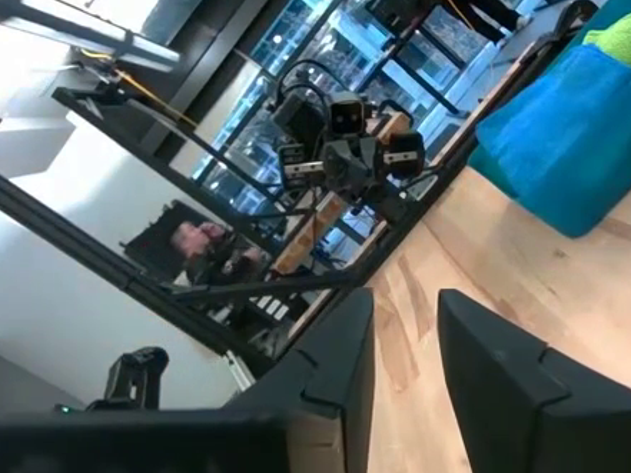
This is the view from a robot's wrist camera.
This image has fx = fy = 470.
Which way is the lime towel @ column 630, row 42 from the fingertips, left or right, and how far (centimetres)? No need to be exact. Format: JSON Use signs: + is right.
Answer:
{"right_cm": 21}
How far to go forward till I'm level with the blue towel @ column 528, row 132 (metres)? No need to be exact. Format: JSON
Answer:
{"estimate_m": 0.36}
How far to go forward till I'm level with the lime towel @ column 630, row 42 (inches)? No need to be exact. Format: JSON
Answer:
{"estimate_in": 13}
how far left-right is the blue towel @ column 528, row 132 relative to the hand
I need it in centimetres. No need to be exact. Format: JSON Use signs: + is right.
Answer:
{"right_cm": 14}
